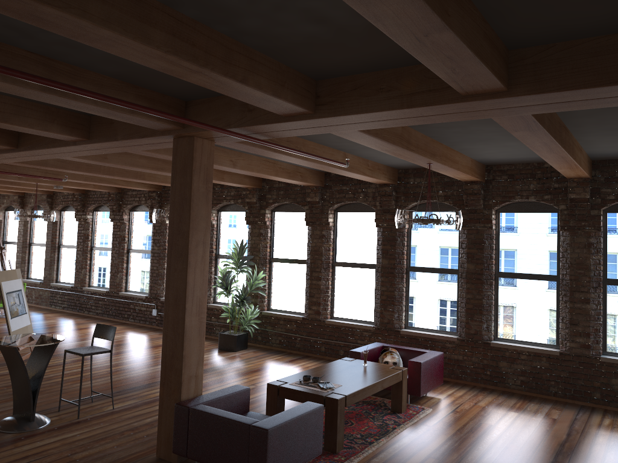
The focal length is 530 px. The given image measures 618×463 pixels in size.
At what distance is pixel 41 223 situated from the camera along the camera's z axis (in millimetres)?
15377

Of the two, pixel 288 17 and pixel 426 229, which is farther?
pixel 426 229

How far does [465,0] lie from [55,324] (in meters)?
12.1

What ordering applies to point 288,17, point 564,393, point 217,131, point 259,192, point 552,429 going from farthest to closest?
point 259,192 → point 564,393 → point 552,429 → point 217,131 → point 288,17

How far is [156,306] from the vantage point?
1218cm

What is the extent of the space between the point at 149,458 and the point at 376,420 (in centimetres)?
264

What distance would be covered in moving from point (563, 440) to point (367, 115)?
14.7 ft

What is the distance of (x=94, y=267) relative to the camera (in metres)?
13.8

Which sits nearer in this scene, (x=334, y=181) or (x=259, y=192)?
(x=334, y=181)

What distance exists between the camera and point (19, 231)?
15.6 meters

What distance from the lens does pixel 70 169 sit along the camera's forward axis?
883 cm

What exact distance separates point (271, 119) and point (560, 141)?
285 centimetres

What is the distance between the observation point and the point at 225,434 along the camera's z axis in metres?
4.50

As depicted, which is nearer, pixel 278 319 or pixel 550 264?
pixel 550 264

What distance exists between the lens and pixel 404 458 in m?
5.30

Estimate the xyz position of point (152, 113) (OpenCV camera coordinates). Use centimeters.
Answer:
(-116, -69, 397)

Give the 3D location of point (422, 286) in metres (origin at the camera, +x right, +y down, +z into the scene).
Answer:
(1.90, 1.34, 8.94)

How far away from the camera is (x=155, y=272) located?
12305 millimetres

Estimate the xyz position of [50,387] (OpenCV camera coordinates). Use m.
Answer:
(-3.51, 2.45, 7.25)

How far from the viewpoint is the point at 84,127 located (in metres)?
5.79

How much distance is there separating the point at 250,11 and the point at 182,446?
12.4 feet

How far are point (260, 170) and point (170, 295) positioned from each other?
3527mm

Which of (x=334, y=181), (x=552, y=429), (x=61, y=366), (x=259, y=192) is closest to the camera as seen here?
(x=552, y=429)
